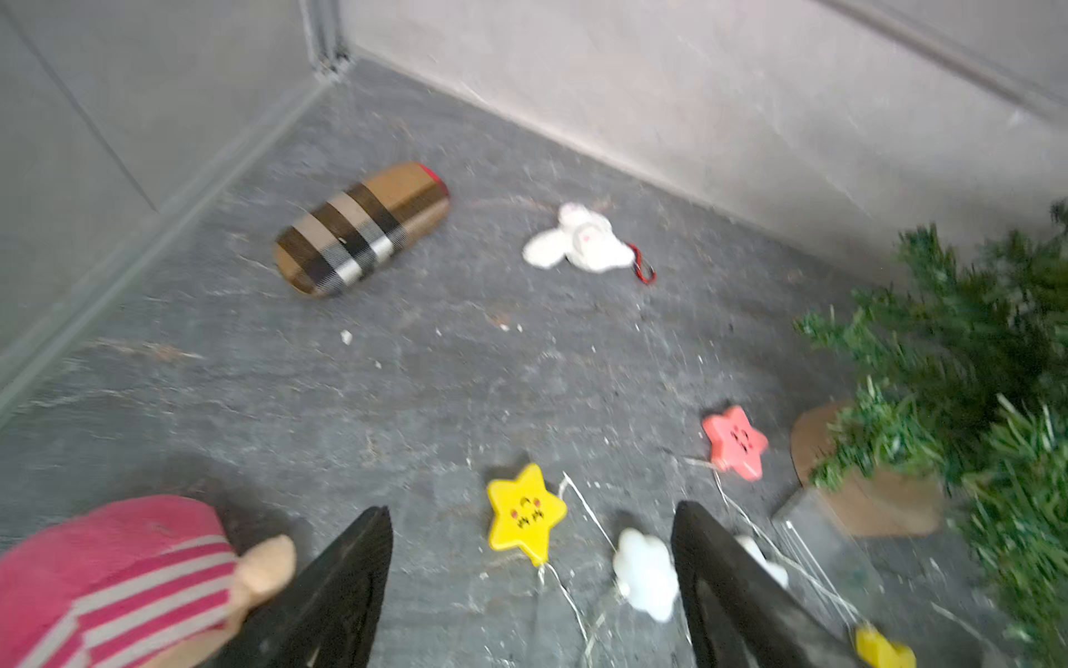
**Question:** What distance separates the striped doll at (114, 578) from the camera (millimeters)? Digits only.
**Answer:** 157

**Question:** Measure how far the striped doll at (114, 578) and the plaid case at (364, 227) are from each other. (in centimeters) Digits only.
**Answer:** 23.1

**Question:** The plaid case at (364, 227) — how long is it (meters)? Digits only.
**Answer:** 0.156

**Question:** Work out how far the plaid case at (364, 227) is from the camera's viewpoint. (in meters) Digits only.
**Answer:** 0.307

